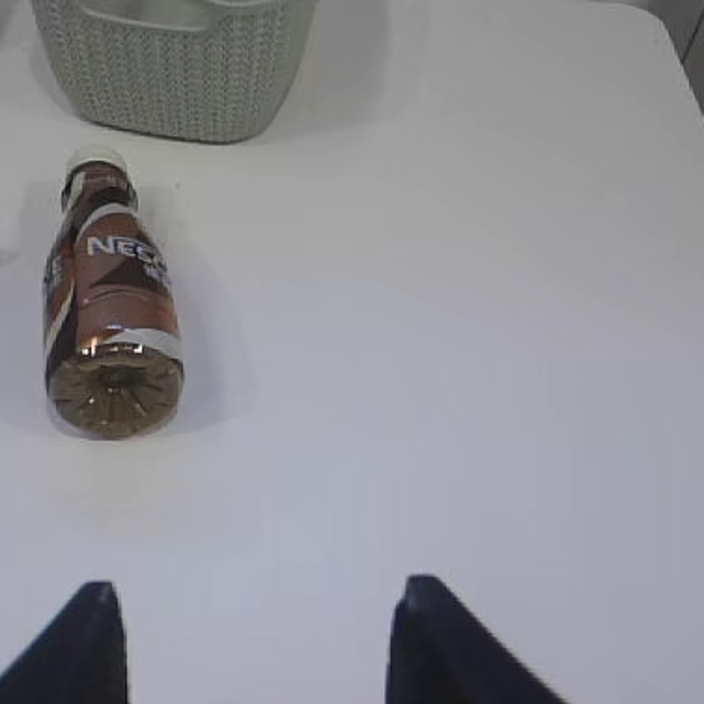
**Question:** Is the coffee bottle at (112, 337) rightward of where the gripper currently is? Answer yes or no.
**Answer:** no

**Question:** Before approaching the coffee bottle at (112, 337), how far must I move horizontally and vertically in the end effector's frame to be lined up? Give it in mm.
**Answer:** 52 millimeters to the left, 50 millimeters down

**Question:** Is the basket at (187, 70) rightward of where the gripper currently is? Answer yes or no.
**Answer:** no

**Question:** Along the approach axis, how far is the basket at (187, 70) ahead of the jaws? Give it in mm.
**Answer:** ~424 millimeters

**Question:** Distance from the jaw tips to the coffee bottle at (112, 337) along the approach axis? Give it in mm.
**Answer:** ~245 millimeters

